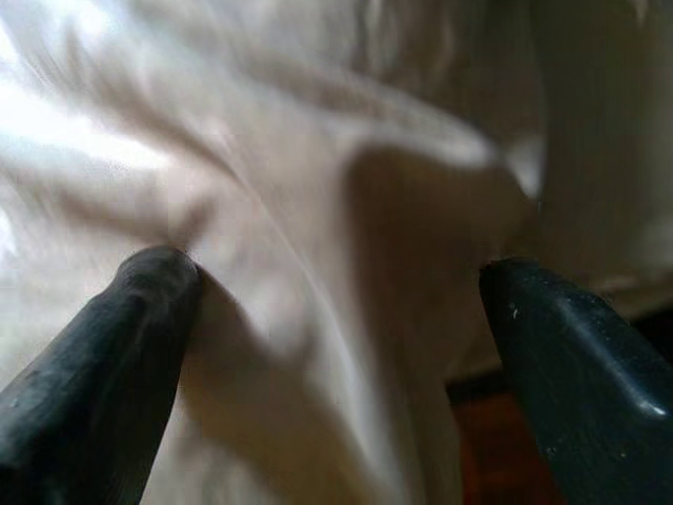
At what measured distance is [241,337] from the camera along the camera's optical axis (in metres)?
0.098

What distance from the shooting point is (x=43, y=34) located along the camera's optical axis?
9.0 centimetres

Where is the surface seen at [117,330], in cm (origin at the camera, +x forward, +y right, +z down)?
(6.4, -3.3, 1.3)

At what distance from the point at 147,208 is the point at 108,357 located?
1.72 inches

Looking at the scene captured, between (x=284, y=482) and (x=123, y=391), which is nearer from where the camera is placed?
(x=123, y=391)

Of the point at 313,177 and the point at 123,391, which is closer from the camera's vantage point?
the point at 123,391

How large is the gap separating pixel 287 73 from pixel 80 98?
4.7 centimetres

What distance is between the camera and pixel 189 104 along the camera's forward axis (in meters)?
0.086

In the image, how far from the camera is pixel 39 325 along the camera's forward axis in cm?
10.0

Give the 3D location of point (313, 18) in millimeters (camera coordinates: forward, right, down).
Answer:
(92, -5, -50)

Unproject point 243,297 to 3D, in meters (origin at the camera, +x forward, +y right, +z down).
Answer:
(0.097, -0.021, 0.012)

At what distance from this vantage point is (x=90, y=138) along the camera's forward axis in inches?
3.71

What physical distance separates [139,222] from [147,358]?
0.040m

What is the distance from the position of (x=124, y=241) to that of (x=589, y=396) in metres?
0.098

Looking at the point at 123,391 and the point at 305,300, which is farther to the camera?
the point at 305,300

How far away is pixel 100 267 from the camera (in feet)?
0.325

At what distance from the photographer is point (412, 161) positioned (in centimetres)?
9.1

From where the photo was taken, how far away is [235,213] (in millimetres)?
93

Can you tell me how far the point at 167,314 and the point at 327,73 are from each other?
2.35 inches

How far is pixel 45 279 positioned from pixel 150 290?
4.2 centimetres

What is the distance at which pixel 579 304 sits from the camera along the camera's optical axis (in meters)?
0.074
